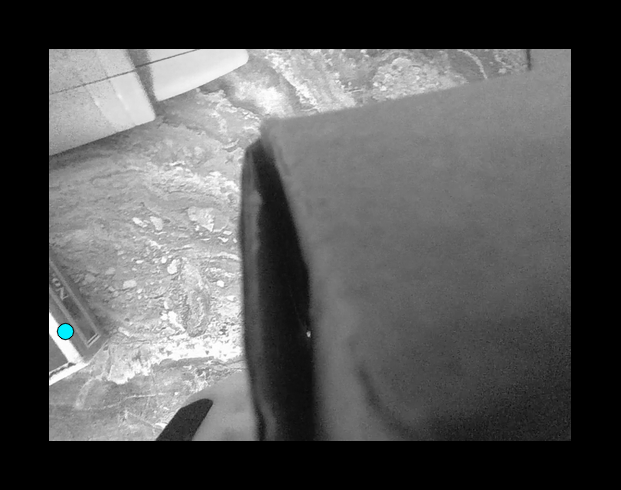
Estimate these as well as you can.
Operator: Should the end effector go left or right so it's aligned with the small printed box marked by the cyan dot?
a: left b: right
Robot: a
